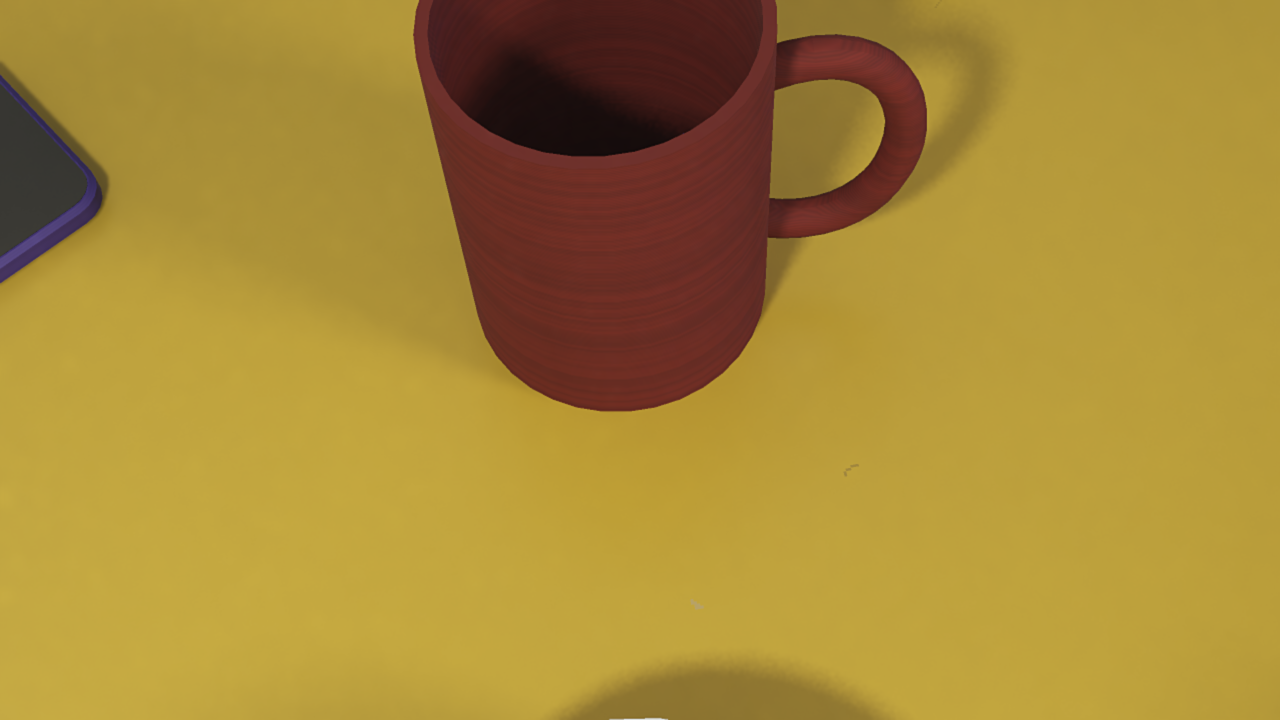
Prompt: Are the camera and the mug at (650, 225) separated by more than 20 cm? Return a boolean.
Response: true

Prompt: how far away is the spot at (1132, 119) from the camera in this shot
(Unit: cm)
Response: ~46.5 cm

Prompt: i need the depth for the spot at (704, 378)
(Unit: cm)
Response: ~42.6 cm

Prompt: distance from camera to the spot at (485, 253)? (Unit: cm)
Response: ~38.4 cm

